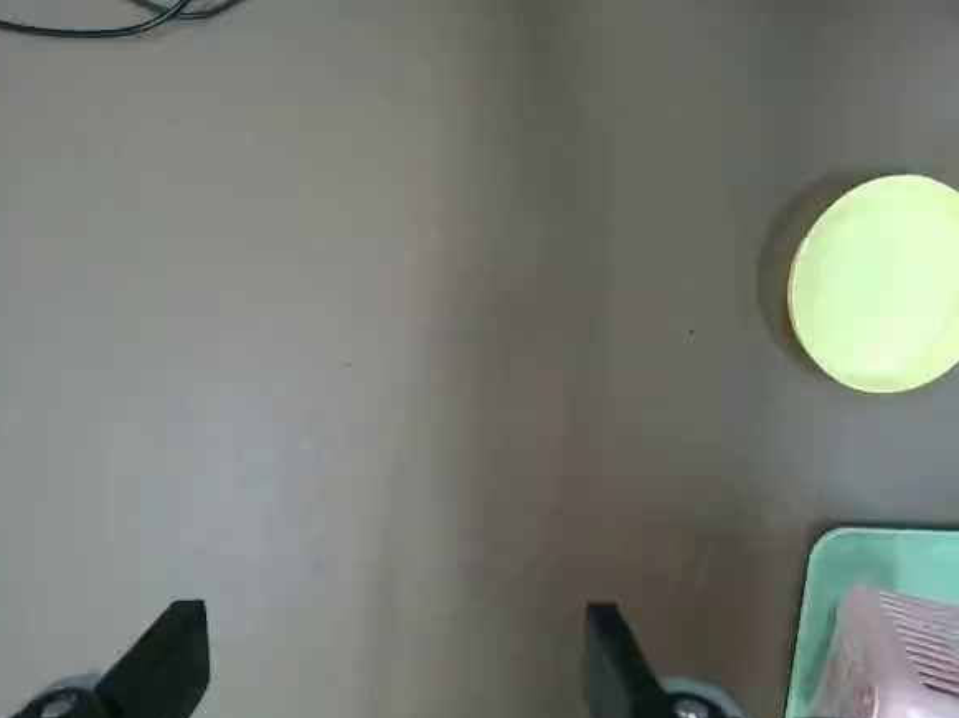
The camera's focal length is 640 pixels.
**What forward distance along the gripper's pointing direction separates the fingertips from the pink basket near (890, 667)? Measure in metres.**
0.257 m

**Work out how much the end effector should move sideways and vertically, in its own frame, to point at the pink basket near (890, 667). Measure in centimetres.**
right 31.0 cm and down 15.8 cm

